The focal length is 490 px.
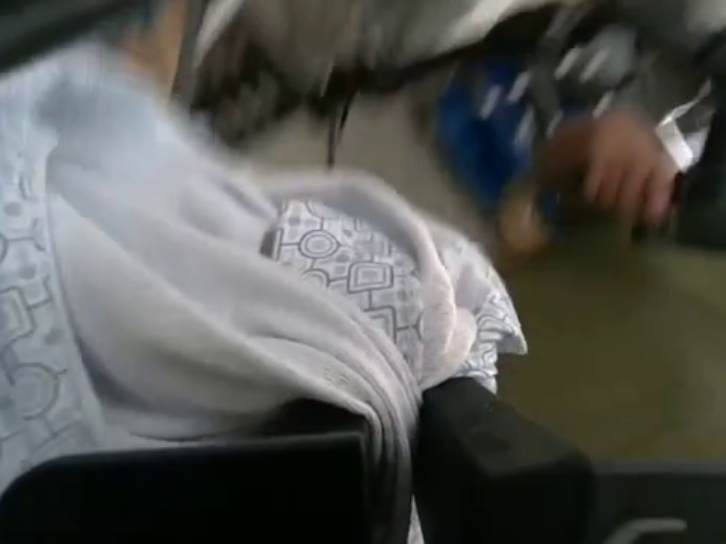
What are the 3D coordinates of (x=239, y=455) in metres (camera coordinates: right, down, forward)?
(-0.009, 0.013, 0.035)

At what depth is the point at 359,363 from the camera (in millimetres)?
84

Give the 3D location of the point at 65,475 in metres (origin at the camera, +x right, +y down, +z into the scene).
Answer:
(-0.021, 0.015, 0.034)

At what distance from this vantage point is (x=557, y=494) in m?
0.040

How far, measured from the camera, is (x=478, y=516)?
2.24 inches

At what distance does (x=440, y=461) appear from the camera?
0.070 m

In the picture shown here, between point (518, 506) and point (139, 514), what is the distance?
3.4 centimetres

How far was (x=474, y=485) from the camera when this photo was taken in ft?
0.191

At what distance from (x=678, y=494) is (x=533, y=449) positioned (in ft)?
0.076

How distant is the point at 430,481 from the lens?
0.076 meters

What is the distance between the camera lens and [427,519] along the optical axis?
80 mm

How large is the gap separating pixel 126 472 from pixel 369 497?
18mm

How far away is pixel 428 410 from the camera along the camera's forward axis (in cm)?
7.6

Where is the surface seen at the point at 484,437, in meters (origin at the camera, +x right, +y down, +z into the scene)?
(0.016, 0.021, 0.064)

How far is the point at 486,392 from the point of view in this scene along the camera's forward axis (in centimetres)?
7.9

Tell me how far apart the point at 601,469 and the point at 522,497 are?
13 millimetres
